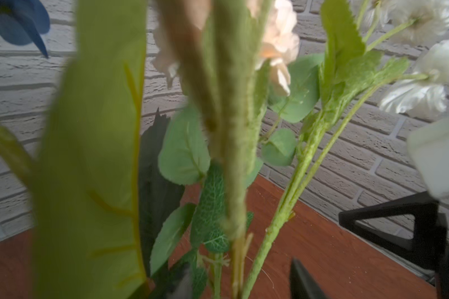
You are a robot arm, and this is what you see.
Sideways adjustment for the green stem seen at (399, 27) (centimeters)? -> 15.7 centimetres right
The gripper tips — how far from the white bloom seen at (434, 5) (centimeters)? -> around 25.8 centimetres
How far from the camera would you say the green stem seen at (399, 27) is (centimeters)? -> around 18.3 centimetres
Estimate the vertical offset, in the tool frame, from the end-effector axis to the green stem seen at (399, 27). In centimeters, please. -> 11.5 centimetres up
